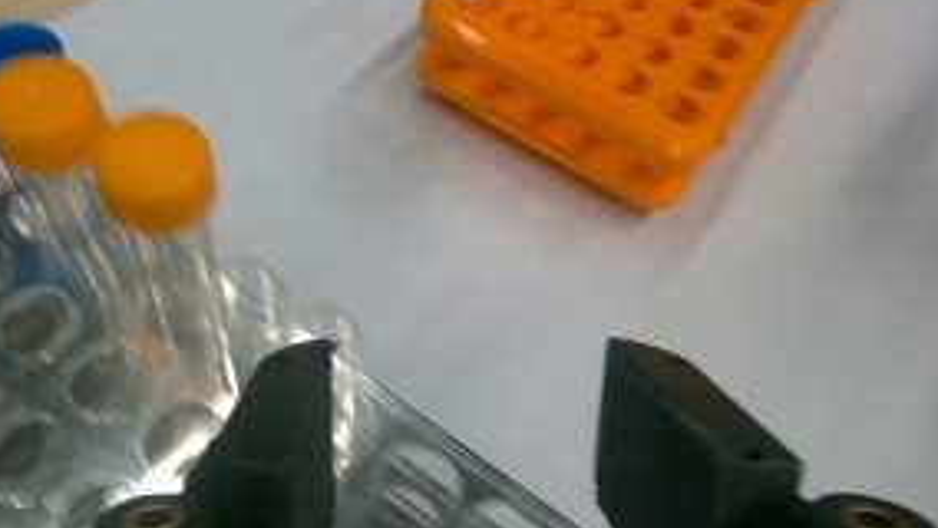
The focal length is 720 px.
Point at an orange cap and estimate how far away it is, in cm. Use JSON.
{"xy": [44, 120], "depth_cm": 12.8}
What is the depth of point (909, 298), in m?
0.29
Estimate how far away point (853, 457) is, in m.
0.26
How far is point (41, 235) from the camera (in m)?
0.18
